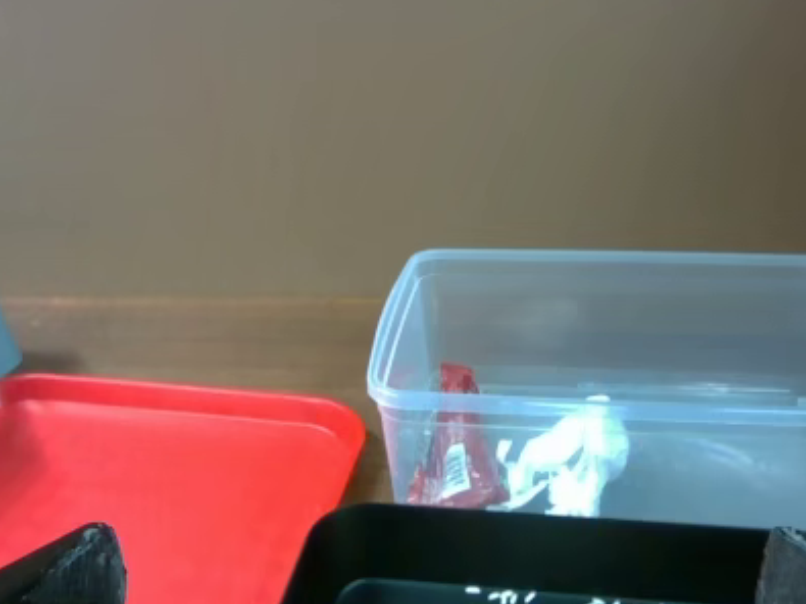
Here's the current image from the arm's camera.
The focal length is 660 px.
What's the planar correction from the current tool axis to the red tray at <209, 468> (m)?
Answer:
Left: 0.143 meters and down: 0.182 meters.
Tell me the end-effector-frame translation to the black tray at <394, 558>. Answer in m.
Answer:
Left: 0.023 meters, down: 0.171 meters and forward: 0.173 meters.
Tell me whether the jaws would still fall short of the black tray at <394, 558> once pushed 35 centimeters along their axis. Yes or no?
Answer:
No.
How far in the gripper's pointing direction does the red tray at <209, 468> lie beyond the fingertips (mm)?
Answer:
Approx. 256 millimeters.
